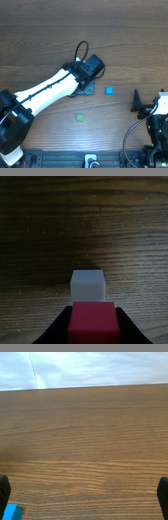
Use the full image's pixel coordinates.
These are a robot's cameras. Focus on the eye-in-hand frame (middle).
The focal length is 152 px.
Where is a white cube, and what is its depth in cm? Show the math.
Pixel: (87, 285)
Edges: (70, 286), (105, 285)
Span in pixels = sqrt((105 - 70)^2 + (286 - 285)^2) = 35 px
Real span ≈ 2.6 cm
Depth = focal length * real span / span in pixels = 152 * 2.6 / 35 = 11.3 cm
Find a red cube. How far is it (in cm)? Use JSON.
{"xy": [94, 321], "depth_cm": 7.4}
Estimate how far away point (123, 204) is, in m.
0.12
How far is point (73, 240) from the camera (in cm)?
12.8
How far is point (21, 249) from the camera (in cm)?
12.8
